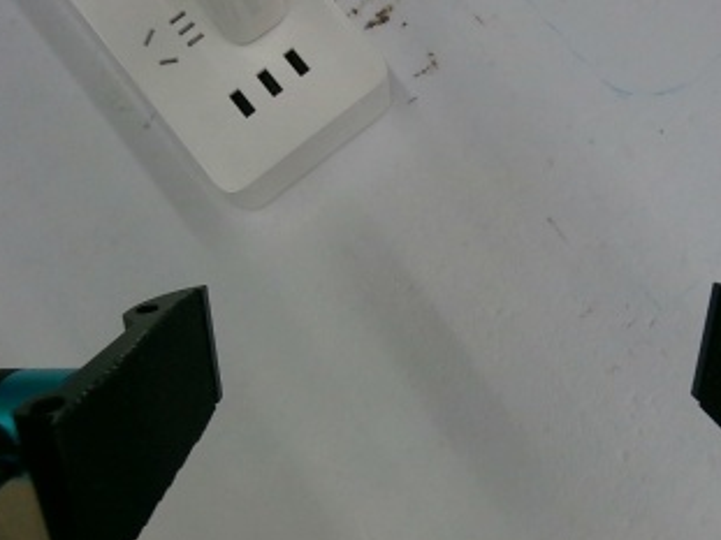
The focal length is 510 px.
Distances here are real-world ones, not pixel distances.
- how far the spot at <527, 304> from the spot at <462, 307>
- Approximately 2.9 cm.
- Check: the spot at <462, 307> nearer than 50 cm to camera? Reply YES or NO.
- YES
- Guess how far the spot at <562, 309> is from the lens.
- About 21.7 cm from the camera.
- what is distance of the spot at <603, 309> to the camera
- The depth is 21.6 cm.
- Can you tell how far the spot at <28, 61> is from the camera?
- About 24.9 cm from the camera.
- Under 50 cm from the camera, the spot at <527, 304>? Reply YES or NO.
- YES
- What's the range from the camera to the spot at <297, 413>?
- Roughly 22.2 cm.
- how far away is the spot at <402, 33> from the camera in this shot
- It's about 23.7 cm away.
